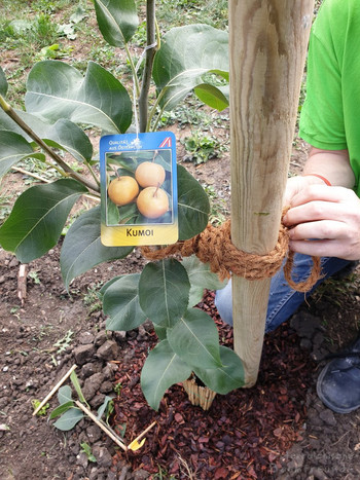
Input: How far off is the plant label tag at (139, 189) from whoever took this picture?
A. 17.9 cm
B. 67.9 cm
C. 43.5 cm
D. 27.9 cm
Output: B.
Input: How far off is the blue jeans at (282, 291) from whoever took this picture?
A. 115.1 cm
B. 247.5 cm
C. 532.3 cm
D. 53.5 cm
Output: A.
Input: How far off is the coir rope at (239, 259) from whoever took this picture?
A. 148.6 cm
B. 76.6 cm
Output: B.
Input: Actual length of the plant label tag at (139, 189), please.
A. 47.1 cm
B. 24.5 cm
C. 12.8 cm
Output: C.
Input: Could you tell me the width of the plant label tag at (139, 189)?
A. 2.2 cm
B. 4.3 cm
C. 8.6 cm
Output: C.
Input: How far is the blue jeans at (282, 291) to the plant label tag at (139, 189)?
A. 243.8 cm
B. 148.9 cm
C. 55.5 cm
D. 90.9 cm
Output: C.
